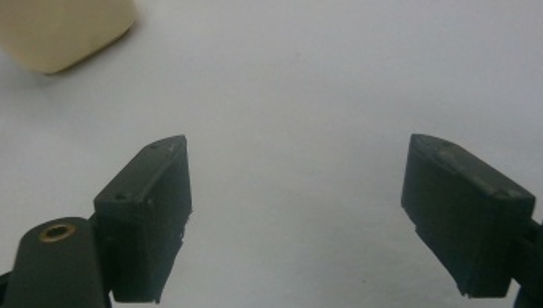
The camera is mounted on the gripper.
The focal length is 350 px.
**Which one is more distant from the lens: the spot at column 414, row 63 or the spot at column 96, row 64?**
the spot at column 96, row 64

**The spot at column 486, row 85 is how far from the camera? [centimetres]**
17.0 centimetres

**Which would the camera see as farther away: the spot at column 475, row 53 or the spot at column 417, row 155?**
the spot at column 475, row 53

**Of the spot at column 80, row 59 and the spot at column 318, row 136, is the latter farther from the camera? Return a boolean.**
false

